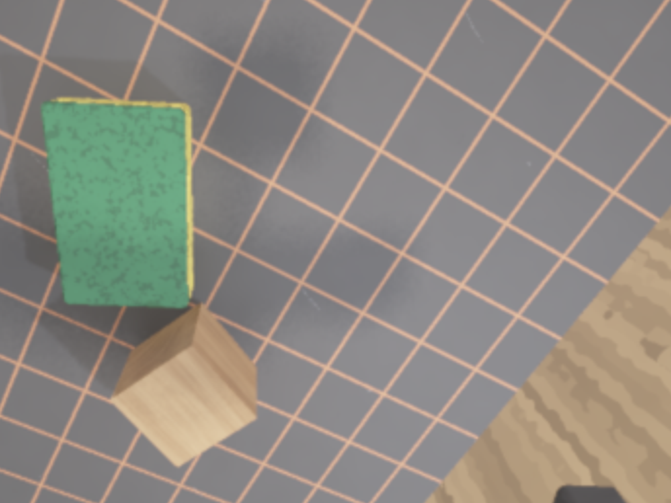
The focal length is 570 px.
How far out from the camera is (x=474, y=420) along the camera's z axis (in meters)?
0.355

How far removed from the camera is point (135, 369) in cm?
27.8

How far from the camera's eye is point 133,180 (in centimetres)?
25.7

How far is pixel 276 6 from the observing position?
26.9cm

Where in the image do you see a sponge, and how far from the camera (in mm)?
[121,199], 259 mm

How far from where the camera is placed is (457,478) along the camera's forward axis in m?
0.763

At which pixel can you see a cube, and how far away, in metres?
(188, 386), 0.265 metres

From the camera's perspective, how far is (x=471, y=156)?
0.303 meters

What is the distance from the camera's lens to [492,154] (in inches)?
11.96
